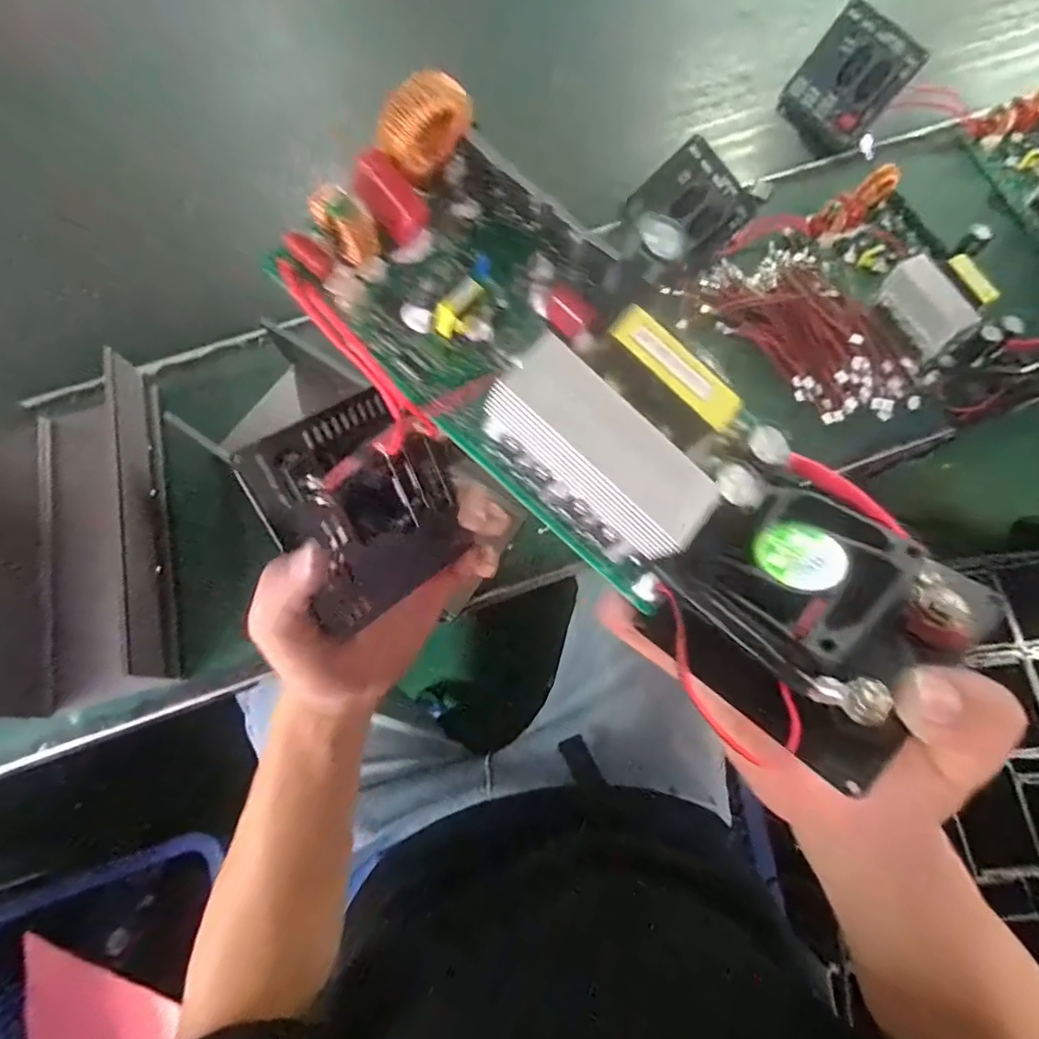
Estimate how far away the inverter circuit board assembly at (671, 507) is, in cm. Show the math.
Edges: (282, 237), (864, 791)
Real size ≈ 27.4 cm
Apparent size = √((864 - 282)² + (791 - 237)²) = 804 px
Focal length ≈ 570 px
Depth = focal length · real size / apparent size = 570 · 27.4 / 804 = 19.4 cm
